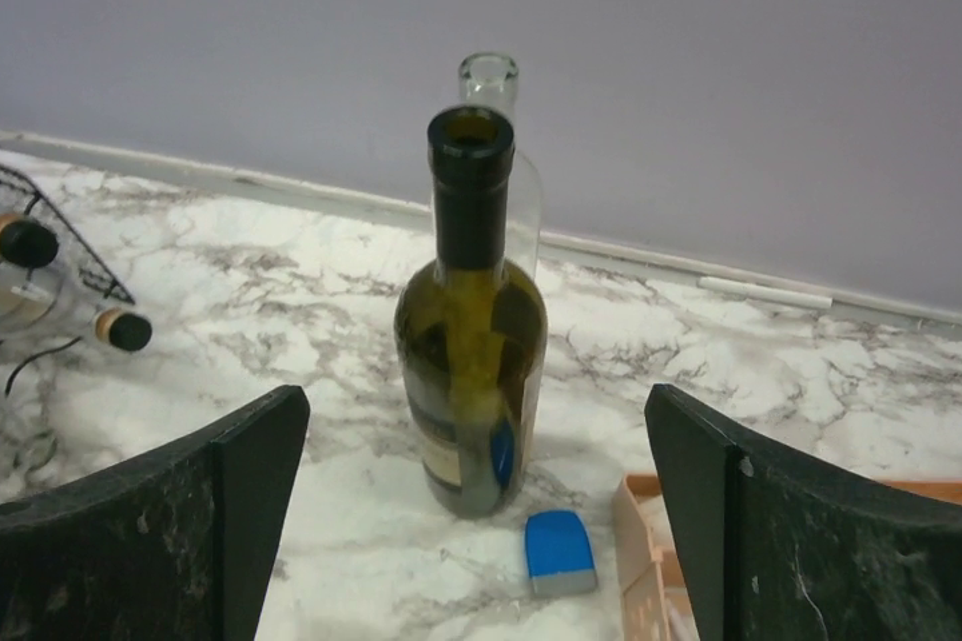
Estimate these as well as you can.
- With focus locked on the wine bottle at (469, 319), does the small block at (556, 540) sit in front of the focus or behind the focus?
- behind the focus
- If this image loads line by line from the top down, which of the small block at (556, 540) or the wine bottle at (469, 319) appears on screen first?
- the wine bottle
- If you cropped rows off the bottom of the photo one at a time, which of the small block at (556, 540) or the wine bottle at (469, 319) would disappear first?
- the small block
